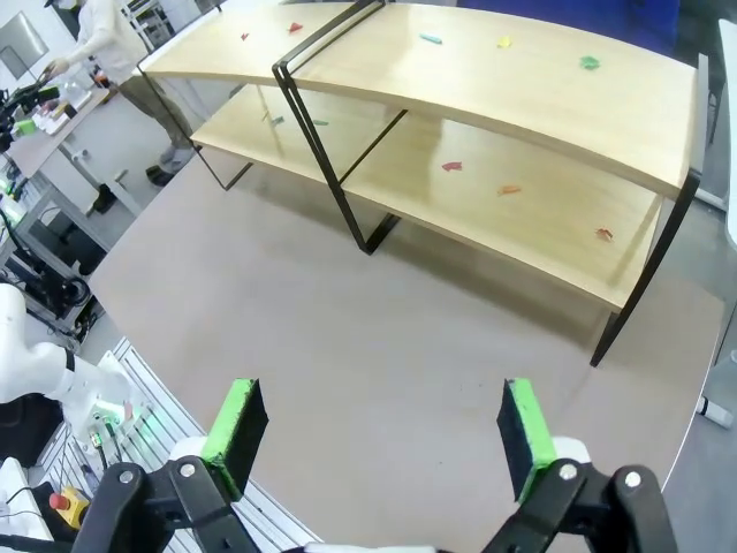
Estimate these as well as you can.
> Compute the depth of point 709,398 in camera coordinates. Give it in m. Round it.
1.01 meters
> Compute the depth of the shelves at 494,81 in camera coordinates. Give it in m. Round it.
0.33 meters
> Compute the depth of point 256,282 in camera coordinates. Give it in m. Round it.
0.73 meters
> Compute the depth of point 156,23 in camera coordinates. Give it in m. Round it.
3.55 meters
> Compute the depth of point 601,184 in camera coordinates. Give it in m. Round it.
0.46 meters
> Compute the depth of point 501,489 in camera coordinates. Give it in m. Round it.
0.46 meters
